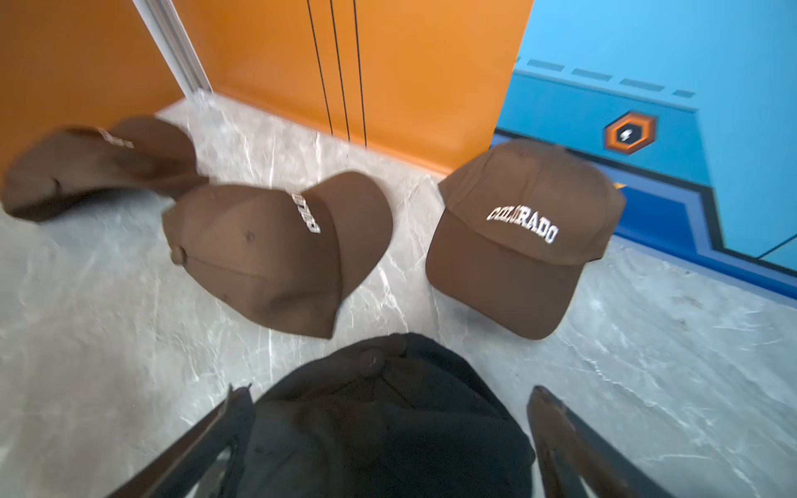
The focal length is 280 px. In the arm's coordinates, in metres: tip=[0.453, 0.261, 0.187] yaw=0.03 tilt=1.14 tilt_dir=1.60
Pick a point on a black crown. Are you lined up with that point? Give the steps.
Black crown: at (389, 430)
Going straight down, the gripper lands at: (391, 409)
Offset right in the picture ≈ -0.001 m
Offset up in the picture ≈ -0.007 m
Picture right, in the arm's axes = (cos(yaw), sin(yaw)) = (cos(0.03), sin(0.03)) = (1.000, 0.030)
Picture up, in the arm's axes = (-sin(yaw), cos(yaw)) = (-0.030, 1.000)
Move = offset right × picture right + offset up × picture up = -0.001 × (1.000, 0.030) + (-0.007) × (-0.030, 1.000) = (-0.001, -0.007) m
Target = tip + move = (0.453, 0.261) + (-0.001, -0.007) = (0.452, 0.254) m
Distance to move = √((-0.001)² + (-0.007)²) = 0.007 m
Lined up (within 0.02 m)? 0.007 < 0.02, so yes
